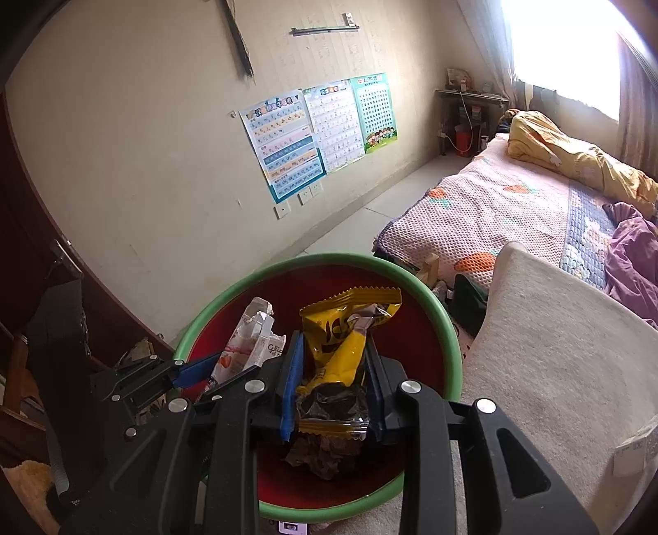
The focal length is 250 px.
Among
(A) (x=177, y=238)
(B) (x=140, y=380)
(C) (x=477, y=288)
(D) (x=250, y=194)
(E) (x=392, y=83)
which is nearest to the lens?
(B) (x=140, y=380)

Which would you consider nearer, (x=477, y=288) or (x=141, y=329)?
(x=477, y=288)

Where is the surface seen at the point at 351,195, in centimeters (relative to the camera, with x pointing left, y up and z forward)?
(-15.5, 58.2, 174.2)

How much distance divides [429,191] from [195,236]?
3.690ft

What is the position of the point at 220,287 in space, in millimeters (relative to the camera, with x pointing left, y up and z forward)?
(639, -60, 1380)

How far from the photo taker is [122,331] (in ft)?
2.733

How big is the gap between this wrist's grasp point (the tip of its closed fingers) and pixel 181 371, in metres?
0.118

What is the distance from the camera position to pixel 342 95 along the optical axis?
1.287 m

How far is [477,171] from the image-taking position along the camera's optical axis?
40.30 inches

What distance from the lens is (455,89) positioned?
182.0 cm

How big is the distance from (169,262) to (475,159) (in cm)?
175.5

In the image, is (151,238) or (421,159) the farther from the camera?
(421,159)

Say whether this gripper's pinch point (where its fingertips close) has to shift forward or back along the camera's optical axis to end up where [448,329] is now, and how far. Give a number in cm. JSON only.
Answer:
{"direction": "forward", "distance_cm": 3.9}

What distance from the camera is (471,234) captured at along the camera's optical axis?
2.454ft

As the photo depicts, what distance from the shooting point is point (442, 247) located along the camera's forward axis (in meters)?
0.726

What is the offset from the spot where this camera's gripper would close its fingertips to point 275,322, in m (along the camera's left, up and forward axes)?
(0.063, -0.016, 0.156)

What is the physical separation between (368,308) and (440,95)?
8.974ft

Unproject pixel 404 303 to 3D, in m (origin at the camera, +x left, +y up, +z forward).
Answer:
(-0.064, -0.023, 0.212)

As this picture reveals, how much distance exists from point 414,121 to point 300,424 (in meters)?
2.357

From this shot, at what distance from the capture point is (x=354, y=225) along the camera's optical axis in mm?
1719

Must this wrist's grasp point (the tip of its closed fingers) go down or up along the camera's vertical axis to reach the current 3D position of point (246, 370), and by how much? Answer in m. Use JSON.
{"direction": "down", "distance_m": 0.027}

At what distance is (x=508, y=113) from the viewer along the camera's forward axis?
140.3cm

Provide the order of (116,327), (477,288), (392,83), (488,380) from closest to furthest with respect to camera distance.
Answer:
(488,380) → (477,288) → (116,327) → (392,83)

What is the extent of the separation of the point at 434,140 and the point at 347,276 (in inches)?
99.94

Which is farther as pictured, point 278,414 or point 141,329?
point 141,329

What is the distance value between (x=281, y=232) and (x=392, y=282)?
4.465 feet

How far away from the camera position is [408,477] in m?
0.045
